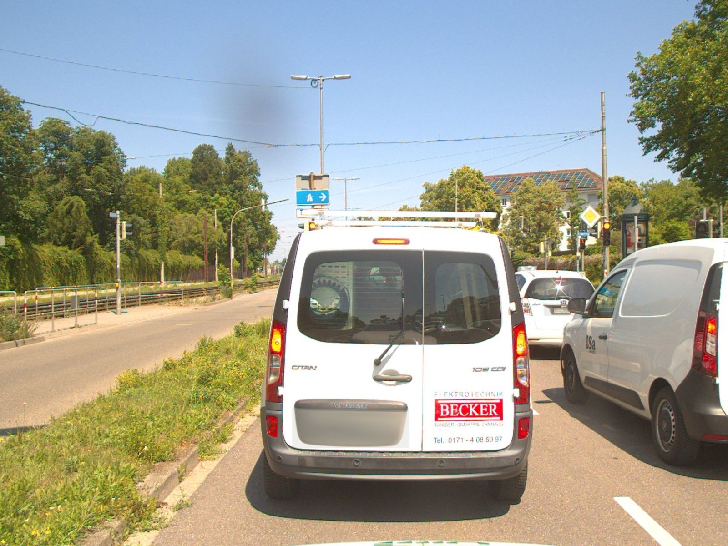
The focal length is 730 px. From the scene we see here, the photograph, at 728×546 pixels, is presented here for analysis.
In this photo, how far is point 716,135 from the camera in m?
36.2

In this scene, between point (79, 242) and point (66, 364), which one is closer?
point (66, 364)

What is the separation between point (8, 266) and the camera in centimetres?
4445

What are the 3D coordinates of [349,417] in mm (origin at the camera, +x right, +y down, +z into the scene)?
(-88, 817, 4388)

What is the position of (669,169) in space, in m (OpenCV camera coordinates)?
(19.35, -6.23, 45.75)

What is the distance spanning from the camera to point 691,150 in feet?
144

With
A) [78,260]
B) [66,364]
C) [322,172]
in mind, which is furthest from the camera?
[78,260]

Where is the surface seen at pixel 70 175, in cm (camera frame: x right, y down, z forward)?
(-2578, -816, 6560)

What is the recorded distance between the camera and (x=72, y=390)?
32.0 feet

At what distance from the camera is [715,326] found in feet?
17.0

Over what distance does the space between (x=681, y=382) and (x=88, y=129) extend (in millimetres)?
70698

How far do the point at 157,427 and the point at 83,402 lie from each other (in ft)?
9.13

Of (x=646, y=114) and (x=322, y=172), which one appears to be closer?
(x=322, y=172)

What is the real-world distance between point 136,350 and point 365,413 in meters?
11.1

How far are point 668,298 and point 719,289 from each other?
0.85 meters

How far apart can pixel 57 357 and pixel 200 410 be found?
8.05m

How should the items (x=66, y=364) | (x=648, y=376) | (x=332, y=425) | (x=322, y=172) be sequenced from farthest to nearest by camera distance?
(x=322, y=172) > (x=66, y=364) > (x=648, y=376) > (x=332, y=425)

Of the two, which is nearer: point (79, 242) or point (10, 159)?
point (10, 159)

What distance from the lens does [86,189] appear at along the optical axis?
65.2m

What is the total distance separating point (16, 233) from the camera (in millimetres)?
52326

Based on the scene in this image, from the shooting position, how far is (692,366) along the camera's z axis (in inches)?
217

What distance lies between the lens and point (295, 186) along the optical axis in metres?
26.2

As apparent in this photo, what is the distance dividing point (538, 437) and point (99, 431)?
12.2ft
